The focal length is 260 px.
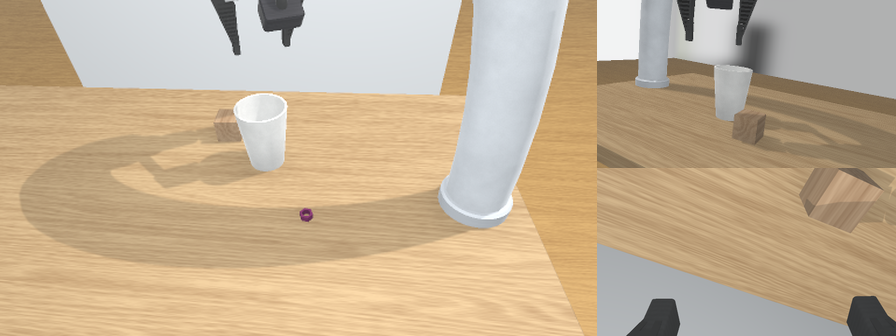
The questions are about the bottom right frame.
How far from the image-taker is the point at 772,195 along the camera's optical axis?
0.768 ft

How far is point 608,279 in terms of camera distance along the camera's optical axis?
0.582 metres

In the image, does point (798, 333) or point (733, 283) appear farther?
point (798, 333)

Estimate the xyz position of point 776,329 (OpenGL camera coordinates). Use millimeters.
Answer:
(82, -211, -709)

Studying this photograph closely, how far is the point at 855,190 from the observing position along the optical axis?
0.190 meters

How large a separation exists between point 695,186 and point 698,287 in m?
0.496

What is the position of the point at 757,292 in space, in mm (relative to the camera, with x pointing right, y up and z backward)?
(14, -48, -309)

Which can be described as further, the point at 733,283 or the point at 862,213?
the point at 733,283

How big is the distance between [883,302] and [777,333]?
414 millimetres

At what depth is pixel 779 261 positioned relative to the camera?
0.922 feet

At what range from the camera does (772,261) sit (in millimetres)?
280

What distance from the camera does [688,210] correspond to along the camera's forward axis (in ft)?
0.789

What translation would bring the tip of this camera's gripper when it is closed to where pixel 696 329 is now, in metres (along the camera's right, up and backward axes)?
(-0.120, -0.153, -0.486)

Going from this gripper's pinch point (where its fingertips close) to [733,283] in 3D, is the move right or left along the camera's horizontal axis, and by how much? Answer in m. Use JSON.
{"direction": "left", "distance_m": 0.022}

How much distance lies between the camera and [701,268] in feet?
0.930

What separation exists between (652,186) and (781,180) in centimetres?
11.3

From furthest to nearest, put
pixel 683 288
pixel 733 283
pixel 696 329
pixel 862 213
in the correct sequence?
pixel 683 288
pixel 696 329
pixel 733 283
pixel 862 213

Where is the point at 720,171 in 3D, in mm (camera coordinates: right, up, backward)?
(-22, 68, -219)

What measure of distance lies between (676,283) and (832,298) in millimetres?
450

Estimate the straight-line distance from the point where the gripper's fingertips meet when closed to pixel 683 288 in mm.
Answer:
587

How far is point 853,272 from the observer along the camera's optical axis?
29.3cm

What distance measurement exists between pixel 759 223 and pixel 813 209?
0.065 m

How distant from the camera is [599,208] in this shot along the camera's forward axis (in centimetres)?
23.7

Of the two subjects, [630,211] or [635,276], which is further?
[635,276]

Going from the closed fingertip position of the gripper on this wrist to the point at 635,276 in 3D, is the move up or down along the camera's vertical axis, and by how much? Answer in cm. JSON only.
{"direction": "down", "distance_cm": 3.6}

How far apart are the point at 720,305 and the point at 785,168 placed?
0.516m

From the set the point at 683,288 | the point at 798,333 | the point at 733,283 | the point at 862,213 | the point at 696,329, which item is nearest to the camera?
the point at 862,213
